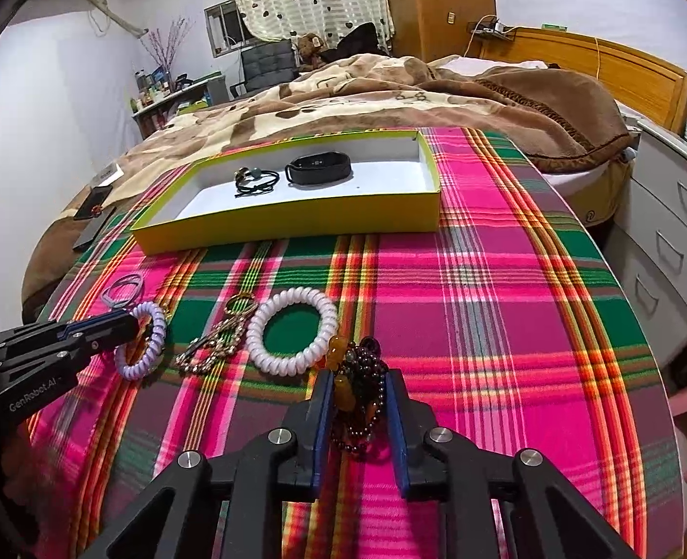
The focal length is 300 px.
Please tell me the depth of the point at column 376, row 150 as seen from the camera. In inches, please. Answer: Close to 12.1 inches.
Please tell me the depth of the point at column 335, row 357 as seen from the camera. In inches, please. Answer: Close to 4.6 inches.
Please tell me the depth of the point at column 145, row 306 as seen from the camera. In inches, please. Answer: Close to 6.8 inches.
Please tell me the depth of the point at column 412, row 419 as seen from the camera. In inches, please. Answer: Close to 3.1 inches.
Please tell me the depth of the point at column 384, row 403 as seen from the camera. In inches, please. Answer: Close to 4.2 inches.
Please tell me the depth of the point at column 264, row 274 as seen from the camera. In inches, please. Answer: Close to 8.0 inches.
